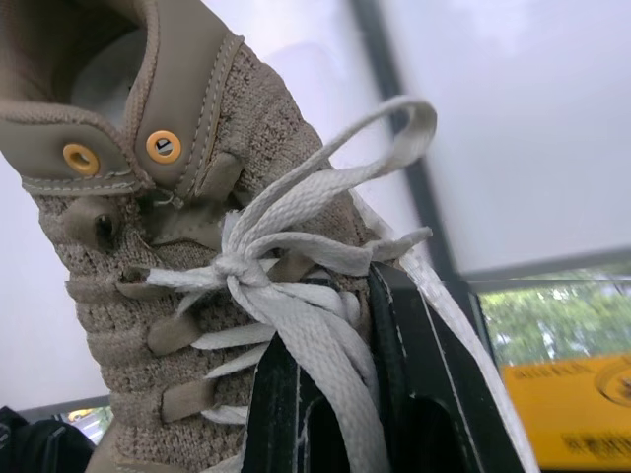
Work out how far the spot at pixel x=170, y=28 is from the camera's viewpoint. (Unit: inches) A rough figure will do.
4

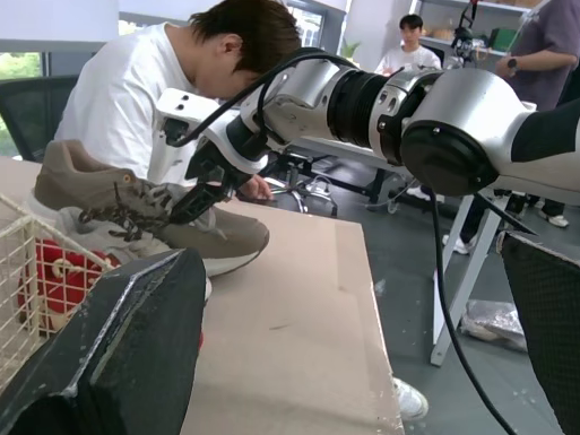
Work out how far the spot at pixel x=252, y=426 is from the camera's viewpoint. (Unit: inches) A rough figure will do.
12

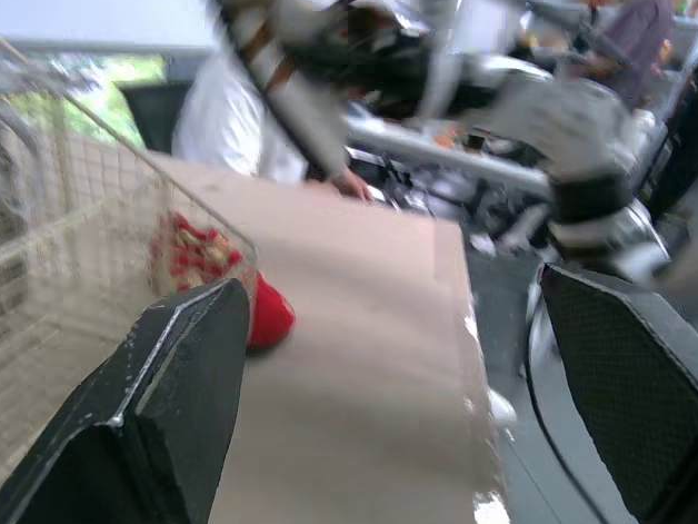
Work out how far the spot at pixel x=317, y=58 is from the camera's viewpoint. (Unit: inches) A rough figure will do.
11

